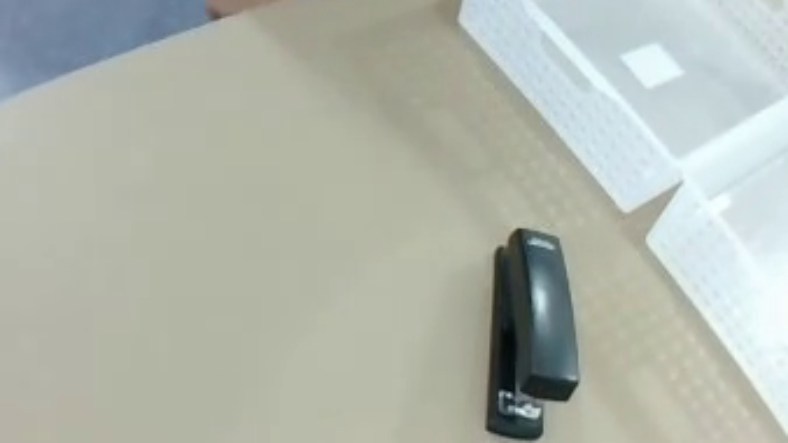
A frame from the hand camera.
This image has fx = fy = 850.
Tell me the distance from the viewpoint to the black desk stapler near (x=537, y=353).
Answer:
The depth of the black desk stapler near (x=537, y=353) is 0.420m.
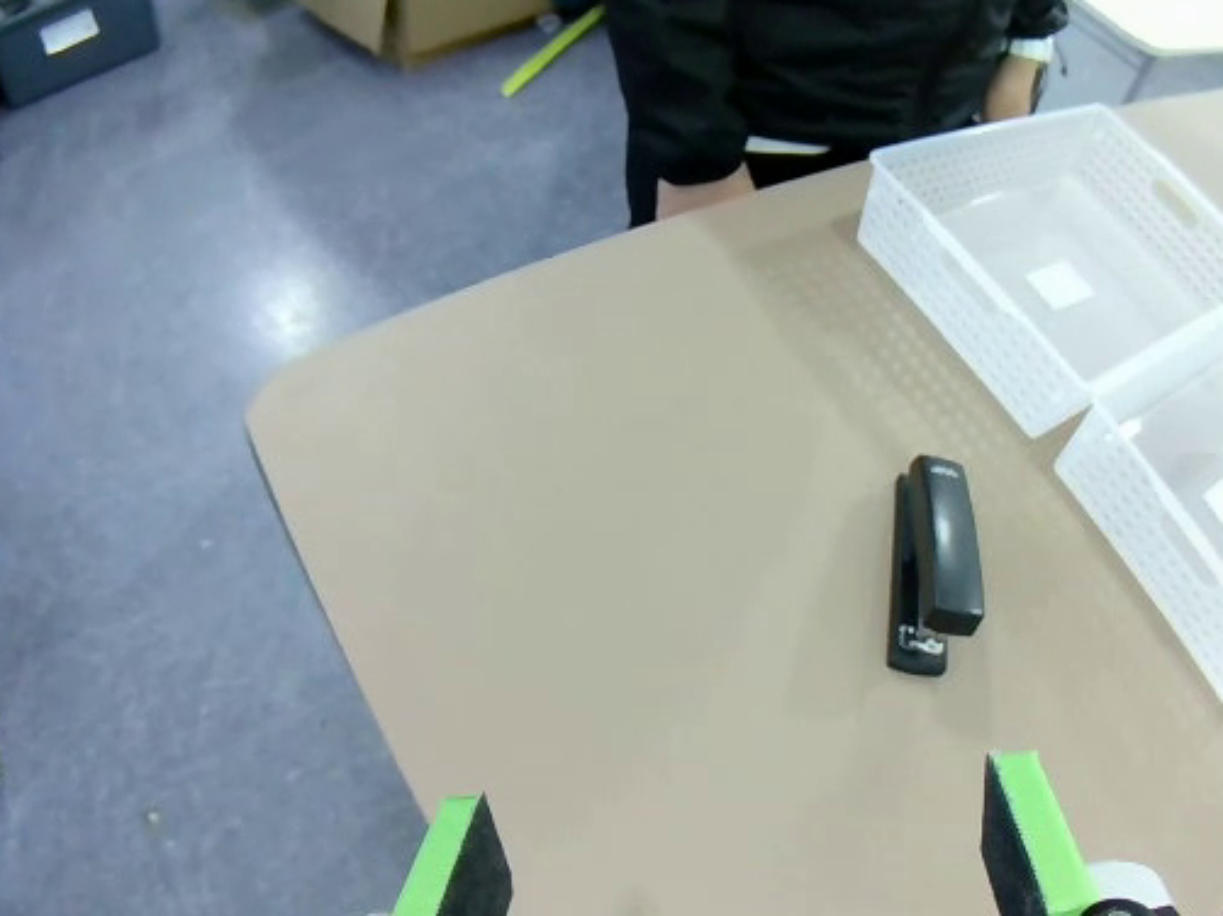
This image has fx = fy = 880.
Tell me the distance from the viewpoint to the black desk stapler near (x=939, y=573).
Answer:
The depth of the black desk stapler near (x=939, y=573) is 0.422m.
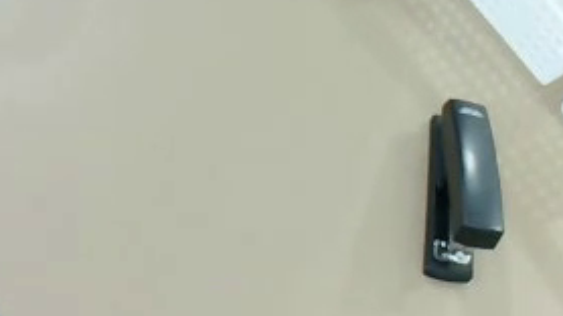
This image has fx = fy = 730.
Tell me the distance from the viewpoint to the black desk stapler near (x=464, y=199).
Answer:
The depth of the black desk stapler near (x=464, y=199) is 0.421m.
